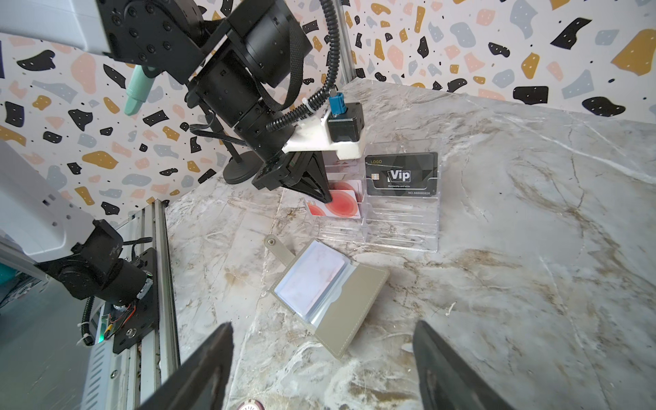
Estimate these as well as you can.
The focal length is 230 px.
**What's the range from the camera to the black card at (401, 174)?**
Looks like 12.3 inches.

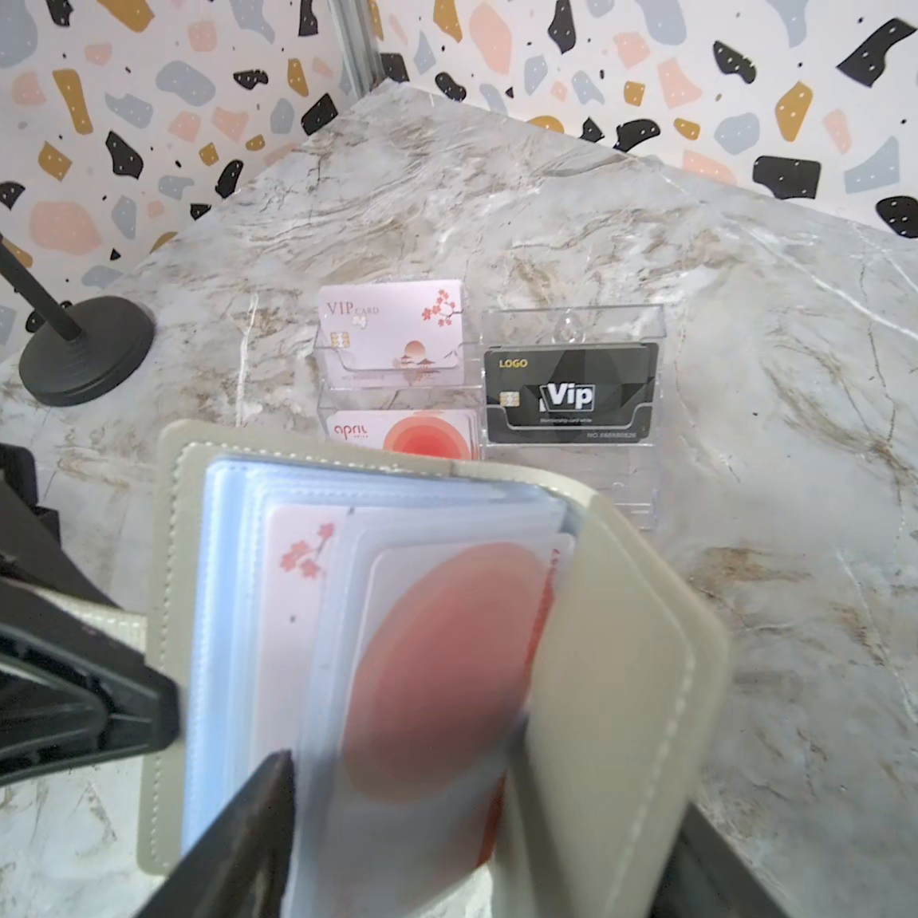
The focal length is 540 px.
**What's the range from the camera to the blossom card at (288, 581)?**
Looks like 3.9 inches.

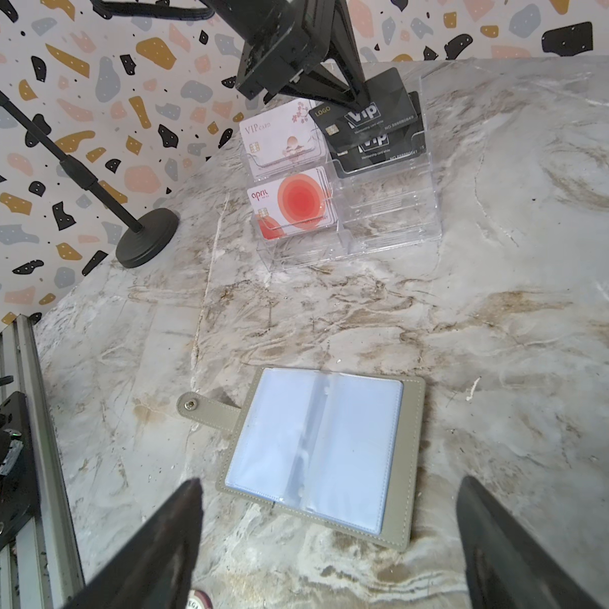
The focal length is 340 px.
**What's the range from the camera to the red-circle card at (297, 203)?**
Looks like 14.3 inches.

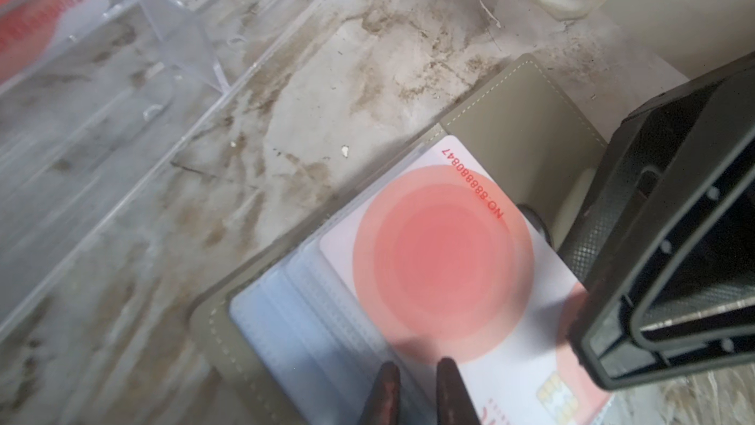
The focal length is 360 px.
**What's the range from the camera to the red circle at (445, 264)?**
Looks like 4.2 inches.

